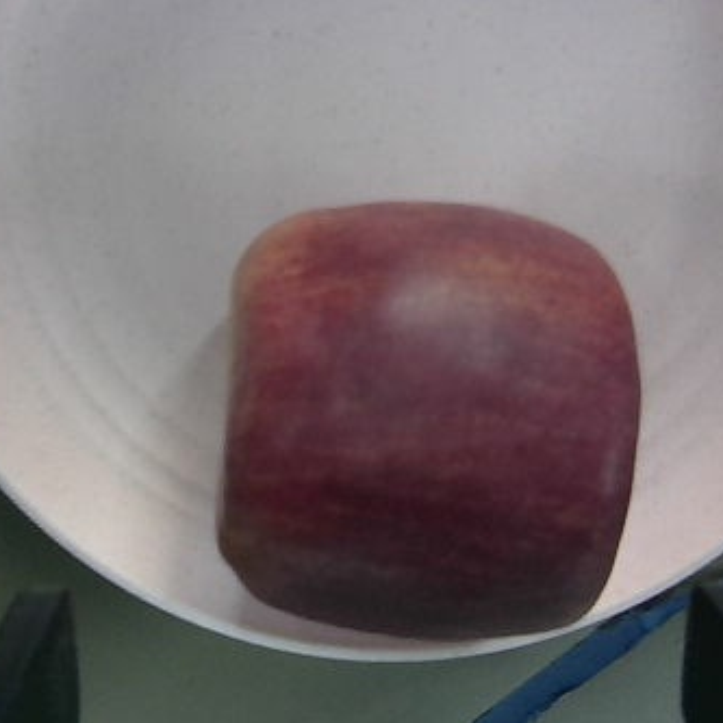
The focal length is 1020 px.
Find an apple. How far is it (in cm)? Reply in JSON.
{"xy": [437, 407], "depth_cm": 14.8}
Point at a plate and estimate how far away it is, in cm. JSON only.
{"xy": [691, 64], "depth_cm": 19.8}
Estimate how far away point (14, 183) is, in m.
0.203
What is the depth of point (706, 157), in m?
0.203
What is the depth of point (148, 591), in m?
0.207
